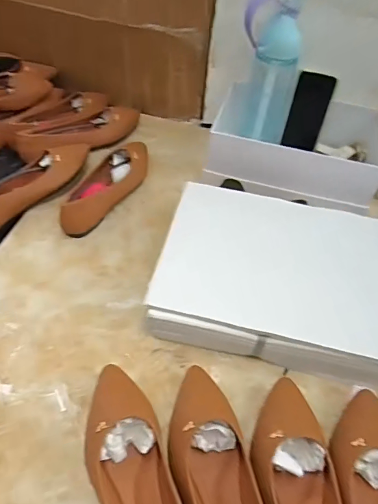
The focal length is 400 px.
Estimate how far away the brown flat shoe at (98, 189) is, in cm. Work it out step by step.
Edges: (62, 229), (146, 147)
Actual span across the line of sight ~ 21.0 cm
Apparent span = sqrt((146 - 62)**2 + (229 - 147)**2) = 117 px
Distance = focal length * actual span / apparent span = 400 * 21.0 / 117 = 71.8 cm
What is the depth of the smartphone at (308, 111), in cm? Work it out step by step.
Edges: (319, 73), (297, 149)
Actual span across the line of sight ~ 15.5 cm
Apparent span = sqrt((319 - 297)**2 + (149 - 73)**2) = 79 px
Distance = focal length * actual span / apparent span = 400 * 15.5 / 79 = 78.5 cm
